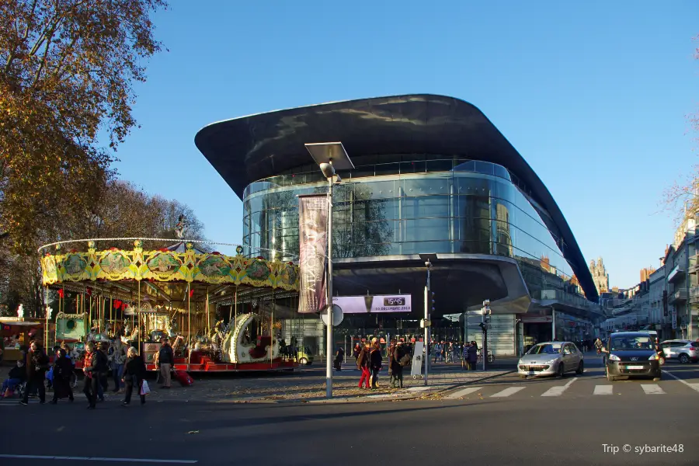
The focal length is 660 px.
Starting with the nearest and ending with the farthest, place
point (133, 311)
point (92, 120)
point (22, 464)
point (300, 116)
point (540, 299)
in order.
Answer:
point (22, 464) < point (92, 120) < point (133, 311) < point (300, 116) < point (540, 299)

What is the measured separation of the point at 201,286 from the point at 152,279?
399 centimetres

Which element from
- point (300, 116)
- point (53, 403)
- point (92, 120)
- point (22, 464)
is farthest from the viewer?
point (300, 116)

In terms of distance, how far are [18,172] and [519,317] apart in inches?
1575

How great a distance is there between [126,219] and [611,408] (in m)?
39.6

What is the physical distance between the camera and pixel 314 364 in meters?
42.5

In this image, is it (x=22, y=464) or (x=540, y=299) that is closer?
(x=22, y=464)

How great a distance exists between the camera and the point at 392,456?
924 cm

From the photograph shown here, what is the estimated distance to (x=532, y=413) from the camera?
14203 millimetres

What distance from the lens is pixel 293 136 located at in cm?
4944

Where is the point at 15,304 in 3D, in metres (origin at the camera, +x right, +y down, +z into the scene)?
(-32.85, 7.08, 64.88)

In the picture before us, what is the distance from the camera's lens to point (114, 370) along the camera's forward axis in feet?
71.8

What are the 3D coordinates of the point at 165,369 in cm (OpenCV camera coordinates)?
(-641, 474, 2291)

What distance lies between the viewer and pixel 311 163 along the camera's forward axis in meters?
53.0

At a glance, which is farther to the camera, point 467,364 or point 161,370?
point 467,364

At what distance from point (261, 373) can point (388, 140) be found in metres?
23.7

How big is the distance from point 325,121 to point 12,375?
31263 millimetres

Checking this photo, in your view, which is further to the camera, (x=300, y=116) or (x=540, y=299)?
(x=540, y=299)

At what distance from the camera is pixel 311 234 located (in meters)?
20.3

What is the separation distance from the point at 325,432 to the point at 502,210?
3998 centimetres

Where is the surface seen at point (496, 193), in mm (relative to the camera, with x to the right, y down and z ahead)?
(10899, -2962, 48781)

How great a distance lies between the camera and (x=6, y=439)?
36.3 ft

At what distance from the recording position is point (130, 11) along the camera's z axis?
22.3 m
